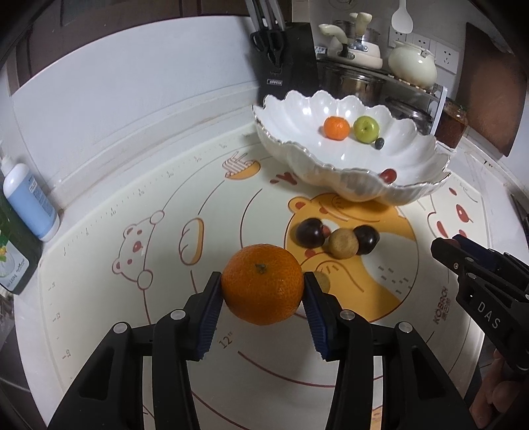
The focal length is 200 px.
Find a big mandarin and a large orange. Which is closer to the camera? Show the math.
Big mandarin: pixel (337, 129), depth ≈ 28.4 cm
Large orange: pixel (261, 281), depth ≈ 9.3 cm
Compare the depths: 9.3 < 28.4
Closer: large orange
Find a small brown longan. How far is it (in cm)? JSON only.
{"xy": [342, 239], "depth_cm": 16.0}
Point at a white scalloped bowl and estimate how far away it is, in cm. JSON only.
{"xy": [347, 172], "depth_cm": 14.9}
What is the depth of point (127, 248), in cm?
18.4
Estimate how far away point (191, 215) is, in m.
0.212
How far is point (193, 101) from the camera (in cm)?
35.1
